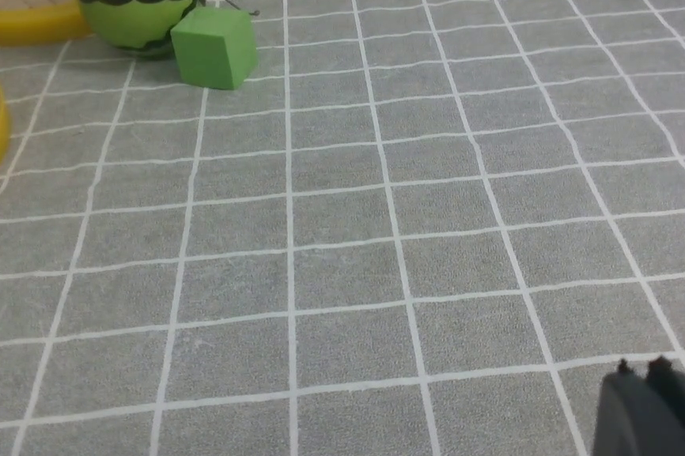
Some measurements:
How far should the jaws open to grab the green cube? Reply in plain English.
Maybe 48 millimetres.
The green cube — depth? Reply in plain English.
Roughly 407 millimetres from the viewpoint.
